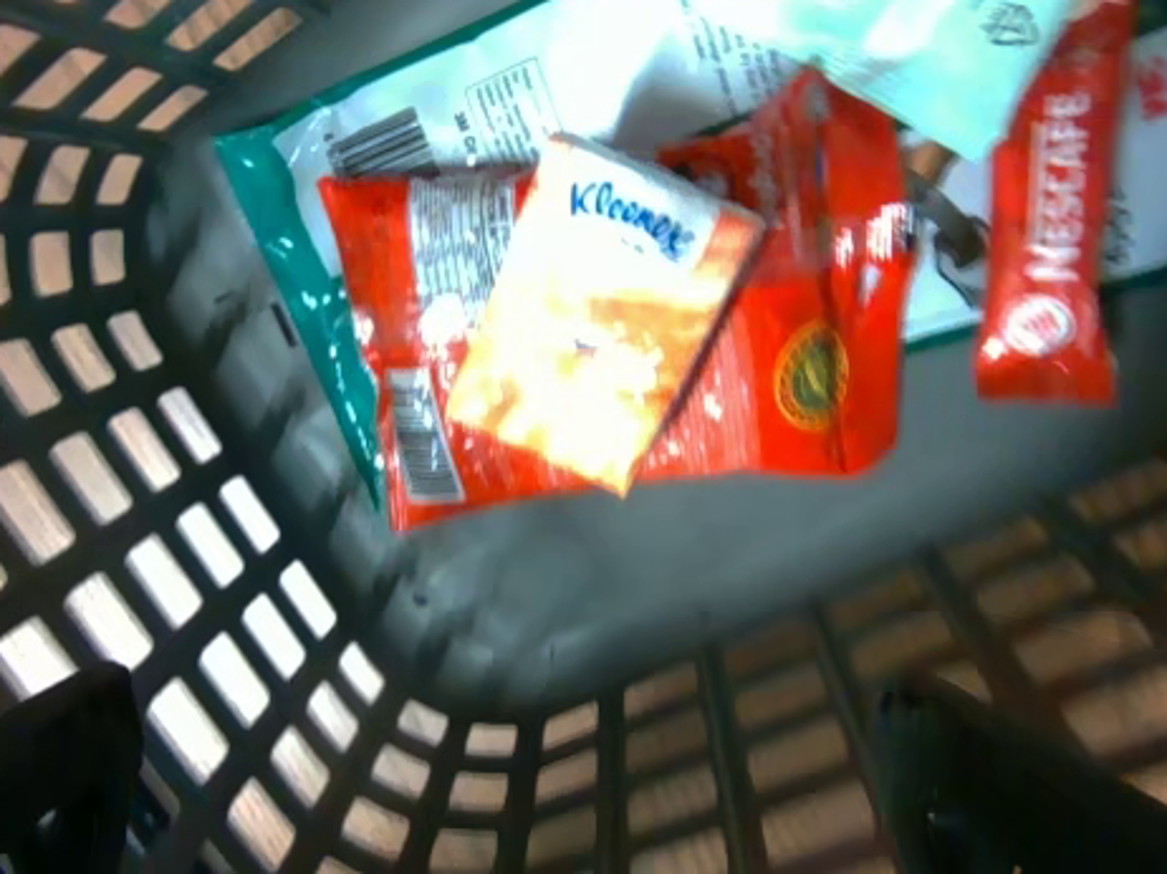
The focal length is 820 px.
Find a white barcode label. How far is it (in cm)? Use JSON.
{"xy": [433, 483], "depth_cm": 24.7}
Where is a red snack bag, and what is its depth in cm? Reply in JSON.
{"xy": [1044, 359], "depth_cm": 21.0}
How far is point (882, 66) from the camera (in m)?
0.202
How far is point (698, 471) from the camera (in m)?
0.230
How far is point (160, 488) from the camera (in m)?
0.244
